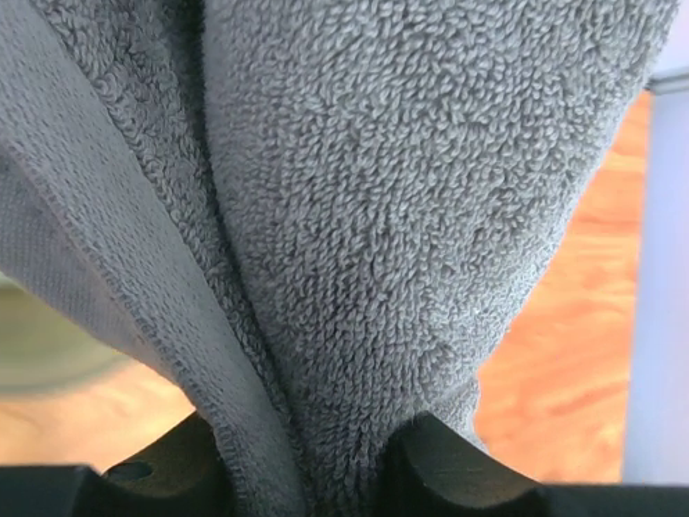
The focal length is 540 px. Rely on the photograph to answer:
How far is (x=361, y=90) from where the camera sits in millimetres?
71

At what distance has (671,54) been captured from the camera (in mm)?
760

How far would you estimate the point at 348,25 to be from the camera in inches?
2.68

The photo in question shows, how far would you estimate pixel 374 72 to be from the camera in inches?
2.78

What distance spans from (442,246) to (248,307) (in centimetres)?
3.2

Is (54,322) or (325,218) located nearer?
(325,218)

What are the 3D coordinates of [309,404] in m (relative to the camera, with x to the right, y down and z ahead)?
(-0.006, 0.024, 0.087)

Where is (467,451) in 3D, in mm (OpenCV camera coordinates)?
(19, 29, 81)

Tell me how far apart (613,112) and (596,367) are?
80.8cm

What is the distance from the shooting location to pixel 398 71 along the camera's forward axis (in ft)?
0.233

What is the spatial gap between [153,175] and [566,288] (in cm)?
71.2

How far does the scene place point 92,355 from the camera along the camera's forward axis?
309 mm

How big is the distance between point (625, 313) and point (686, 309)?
3.65 inches

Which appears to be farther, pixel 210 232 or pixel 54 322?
pixel 54 322

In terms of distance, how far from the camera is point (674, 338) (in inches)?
34.00

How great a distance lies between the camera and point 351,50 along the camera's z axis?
69 millimetres

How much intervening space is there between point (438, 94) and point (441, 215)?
0.017 metres

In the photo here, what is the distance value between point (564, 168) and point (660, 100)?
37.29 inches

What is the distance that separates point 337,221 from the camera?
0.077 meters

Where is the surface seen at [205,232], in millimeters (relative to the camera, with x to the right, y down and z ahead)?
(-21, -4, 83)

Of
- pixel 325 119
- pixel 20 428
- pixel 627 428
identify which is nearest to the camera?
pixel 325 119

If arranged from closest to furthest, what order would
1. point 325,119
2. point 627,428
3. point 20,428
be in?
point 325,119 < point 20,428 < point 627,428

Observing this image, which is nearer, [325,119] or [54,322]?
[325,119]
